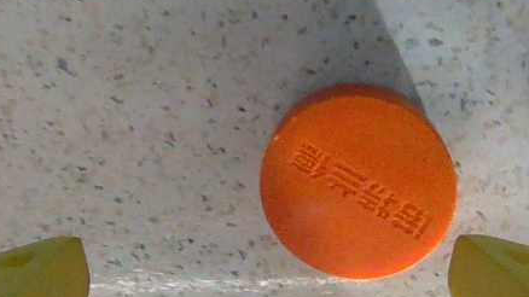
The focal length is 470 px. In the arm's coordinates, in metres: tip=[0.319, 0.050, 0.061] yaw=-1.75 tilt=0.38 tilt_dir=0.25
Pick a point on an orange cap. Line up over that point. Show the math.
Orange cap: at (359, 198)
Going straight down, the gripper lands at: (287, 201)
Gap right in the image ≈ 0.018 m
Gap up in the image ≈ 0.002 m
Image right, in the arm's axes = (cos(yaw), sin(yaw)) = (cos(-1.75), sin(-1.75)) = (-0.178, -0.984)
Image up, in the arm's axes = (-sin(yaw), cos(yaw)) = (0.984, -0.178)
Move = gap right × image right + gap up × image up = 0.018 × (-0.178, -0.984) + 0.002 × (0.984, -0.178) = (-0.001, -0.018) m
Target = tip + move = (0.319, 0.050) + (-0.001, -0.018) = (0.318, 0.032) m
Distance to move = √((-0.001)² + (-0.018)²) = 0.018 m
Lined up before the move (within 0.02 m)? 0.018 < 0.02, so yes
